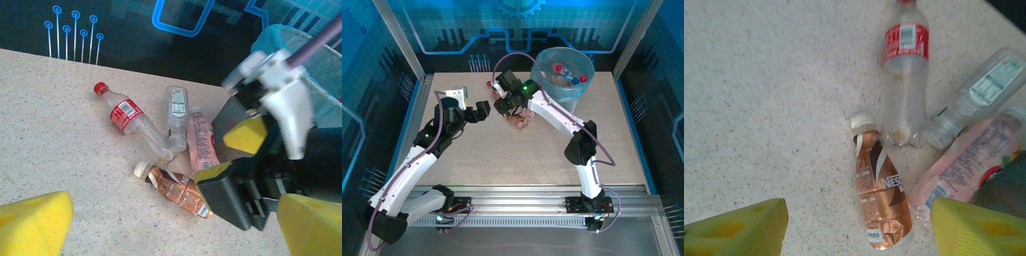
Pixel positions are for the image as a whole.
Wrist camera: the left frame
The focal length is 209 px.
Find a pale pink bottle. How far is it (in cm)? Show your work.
Pixel: (202, 143)
Edge pixels: (188, 145), (212, 139)
Size in pixels = sqrt((212 - 188)**2 + (145 - 139)**2) = 25 px
Real size ~ 5.7 cm
Distance = focal length * real size / size in pixels = 209 * 5.7 / 25 = 47.7 cm
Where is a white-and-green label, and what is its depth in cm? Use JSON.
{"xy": [177, 109], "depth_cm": 48.9}
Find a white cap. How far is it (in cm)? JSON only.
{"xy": [141, 169], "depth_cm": 39.7}
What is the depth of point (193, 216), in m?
0.410
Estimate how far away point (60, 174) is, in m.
0.366
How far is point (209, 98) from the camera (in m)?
0.660
